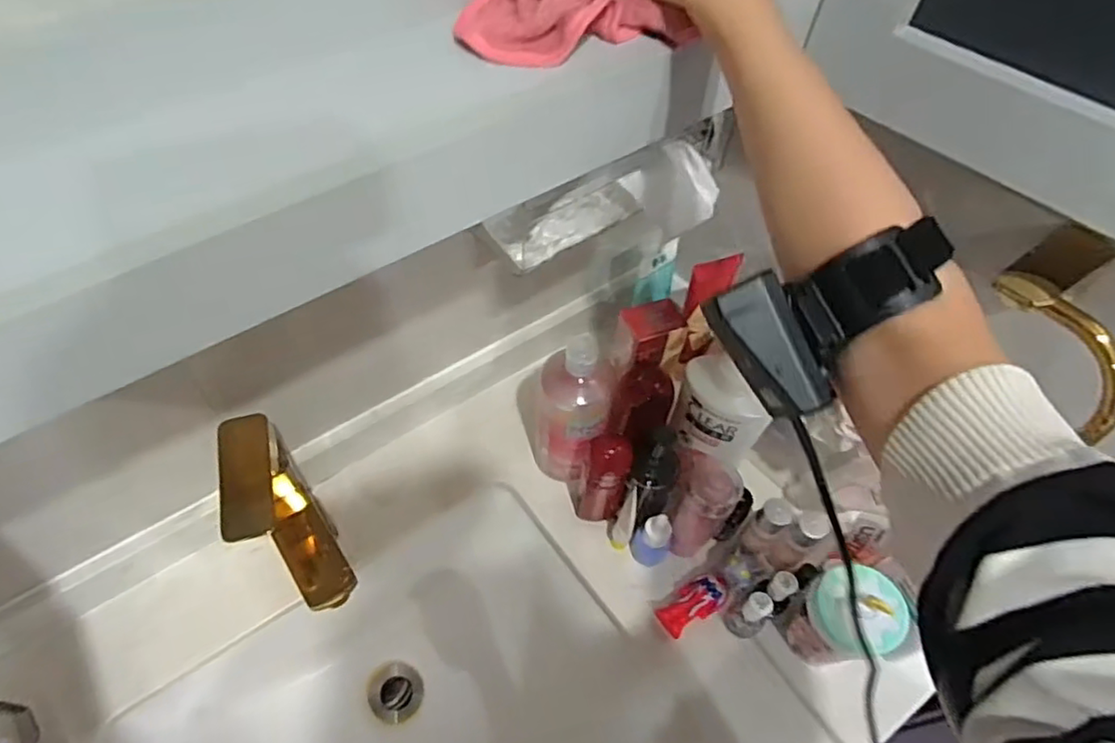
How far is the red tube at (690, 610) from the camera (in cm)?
57.7
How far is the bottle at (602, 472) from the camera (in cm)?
58.8
